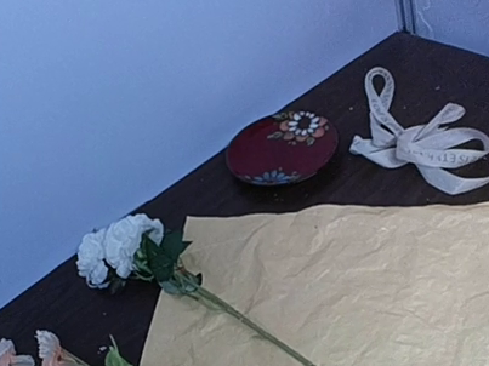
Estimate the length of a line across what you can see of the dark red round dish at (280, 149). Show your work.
Actual span ≈ 15.3 cm
Edge pixels: (230, 168), (335, 130)
Span in pixels = √((335 - 230)² + (168 - 130)²) = 112 px
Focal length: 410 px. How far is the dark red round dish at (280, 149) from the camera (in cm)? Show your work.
Depth = focal length · actual span / span in pixels = 410 · 15.3 / 112 = 56.0 cm
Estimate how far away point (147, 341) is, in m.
0.41
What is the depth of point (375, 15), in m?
0.66
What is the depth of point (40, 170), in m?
0.51
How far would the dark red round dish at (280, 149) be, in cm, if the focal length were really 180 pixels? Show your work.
Depth = focal length · actual span / span in pixels = 180 · 15.3 / 112 = 24.6 cm
